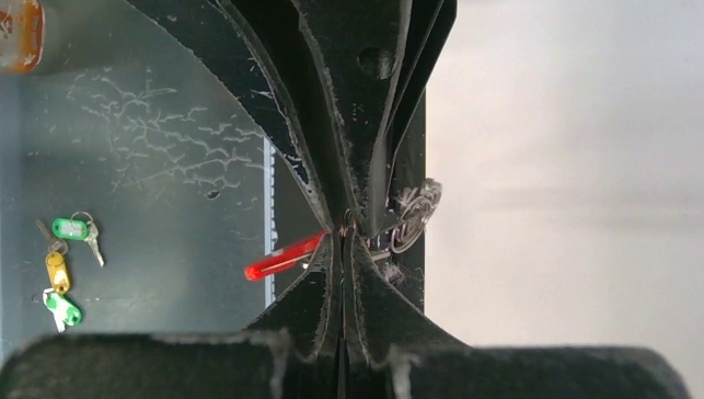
From the camera, point (44, 150) is more distant than point (493, 247) by 8 cm.
In terms of distance to the camera, between point (327, 26) and point (334, 264) the larger belongs to point (334, 264).
Relative to the camera, point (630, 13) sits at a depth of 42 cm.
The depth of point (452, 362) is 3 cm.
From where the picture was taken, point (123, 98) is about 51 cm away.
The 3D distance between point (334, 264) and point (493, 247) comes to 37 cm.
The straight-line distance between point (452, 362) and point (327, 26) is 6 cm.
